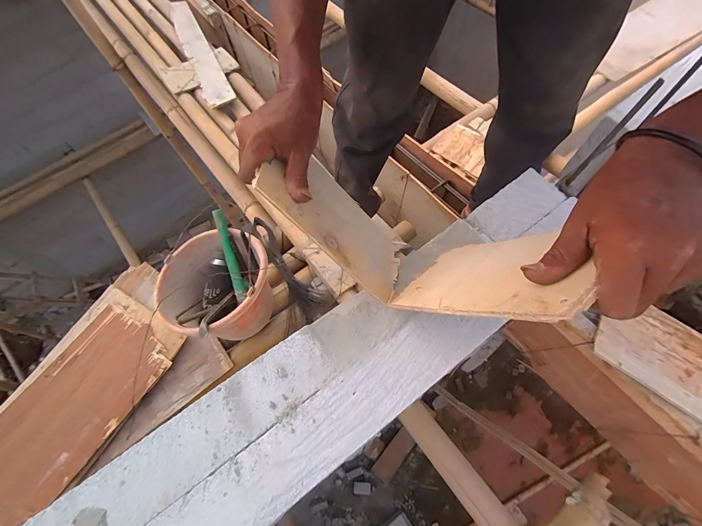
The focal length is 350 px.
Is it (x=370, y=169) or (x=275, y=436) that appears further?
(x=370, y=169)

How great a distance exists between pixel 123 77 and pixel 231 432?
2147 millimetres

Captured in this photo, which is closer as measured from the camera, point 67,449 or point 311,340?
point 311,340

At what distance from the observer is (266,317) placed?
957mm

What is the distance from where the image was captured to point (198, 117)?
1.237m

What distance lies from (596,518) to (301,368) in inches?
29.28

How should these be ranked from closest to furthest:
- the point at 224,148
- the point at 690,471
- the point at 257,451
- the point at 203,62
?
the point at 257,451, the point at 690,471, the point at 224,148, the point at 203,62

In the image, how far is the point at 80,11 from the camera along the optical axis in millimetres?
1672

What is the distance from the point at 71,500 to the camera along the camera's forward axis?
34.9 centimetres

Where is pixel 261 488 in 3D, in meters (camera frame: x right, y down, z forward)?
(-0.091, 0.230, 0.351)

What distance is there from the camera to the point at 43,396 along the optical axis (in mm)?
886

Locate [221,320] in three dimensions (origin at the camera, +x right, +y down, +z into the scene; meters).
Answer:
(-0.286, 0.128, 0.762)

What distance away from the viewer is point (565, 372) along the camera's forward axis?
3.203 feet

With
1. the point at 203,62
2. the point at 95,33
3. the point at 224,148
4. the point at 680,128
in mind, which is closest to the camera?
the point at 680,128

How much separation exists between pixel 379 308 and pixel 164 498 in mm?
305

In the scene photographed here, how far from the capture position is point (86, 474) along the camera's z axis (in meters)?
0.819

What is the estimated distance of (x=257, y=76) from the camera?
147.4cm

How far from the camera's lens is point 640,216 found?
0.204 meters

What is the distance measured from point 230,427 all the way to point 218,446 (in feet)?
0.070

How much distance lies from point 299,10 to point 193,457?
1.557ft

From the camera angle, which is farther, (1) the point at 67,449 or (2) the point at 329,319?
(1) the point at 67,449

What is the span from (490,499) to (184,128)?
5.857 ft

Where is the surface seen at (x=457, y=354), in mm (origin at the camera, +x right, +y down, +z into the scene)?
(128, 110, 416)
